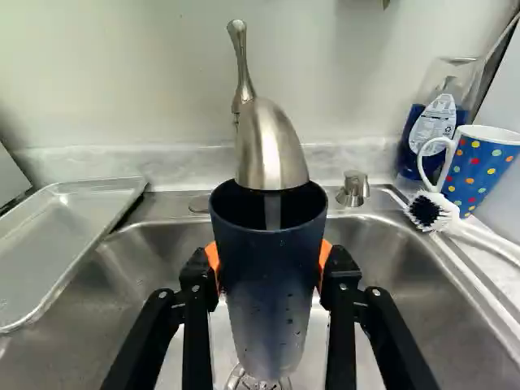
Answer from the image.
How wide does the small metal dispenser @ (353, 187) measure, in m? Probably around 0.049 m.
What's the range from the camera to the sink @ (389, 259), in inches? Around 13.8 in.
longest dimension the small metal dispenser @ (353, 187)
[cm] I make the small metal dispenser @ (353, 187) about 6.8 cm.
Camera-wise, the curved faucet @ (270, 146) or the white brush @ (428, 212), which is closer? The curved faucet, I think.
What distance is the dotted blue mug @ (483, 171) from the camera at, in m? The depth is 0.282 m.
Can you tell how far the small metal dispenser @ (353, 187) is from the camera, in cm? Depth: 36.0 cm.
